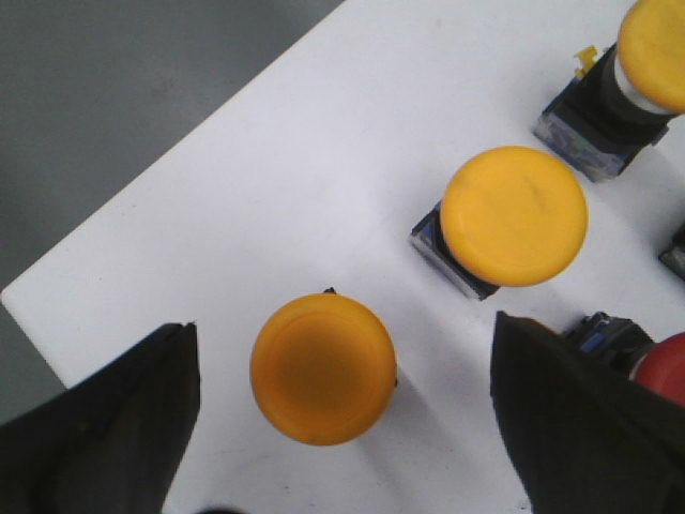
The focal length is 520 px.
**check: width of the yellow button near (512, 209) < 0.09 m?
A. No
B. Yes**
B. Yes

